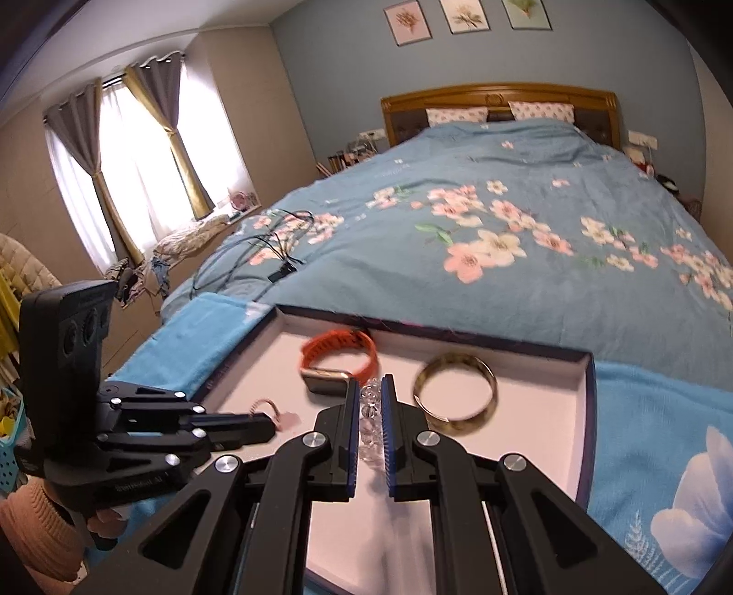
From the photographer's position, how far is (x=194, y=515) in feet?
0.158

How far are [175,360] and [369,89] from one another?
2458 mm

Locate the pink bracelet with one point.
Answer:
[268,408]

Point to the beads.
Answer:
[370,412]

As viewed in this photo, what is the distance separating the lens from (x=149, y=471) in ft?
0.269

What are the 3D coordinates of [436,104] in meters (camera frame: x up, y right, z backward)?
(1.533, 0.496, -1.557)

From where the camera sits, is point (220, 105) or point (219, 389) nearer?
point (219, 389)

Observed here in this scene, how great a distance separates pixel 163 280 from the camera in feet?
5.341

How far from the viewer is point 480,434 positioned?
0.163 metres

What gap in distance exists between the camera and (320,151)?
247.9 cm

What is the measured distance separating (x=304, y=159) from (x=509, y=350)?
2.879 m

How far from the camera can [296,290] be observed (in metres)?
0.496

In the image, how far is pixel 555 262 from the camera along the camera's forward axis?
0.372 meters

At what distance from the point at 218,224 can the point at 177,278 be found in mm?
557

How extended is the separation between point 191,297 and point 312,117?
239.2 centimetres

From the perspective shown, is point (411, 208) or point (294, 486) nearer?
point (294, 486)

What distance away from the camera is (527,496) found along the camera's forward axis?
0.052 meters

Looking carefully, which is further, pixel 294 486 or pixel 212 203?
pixel 212 203

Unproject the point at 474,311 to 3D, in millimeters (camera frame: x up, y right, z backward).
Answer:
(8, 140, -353)
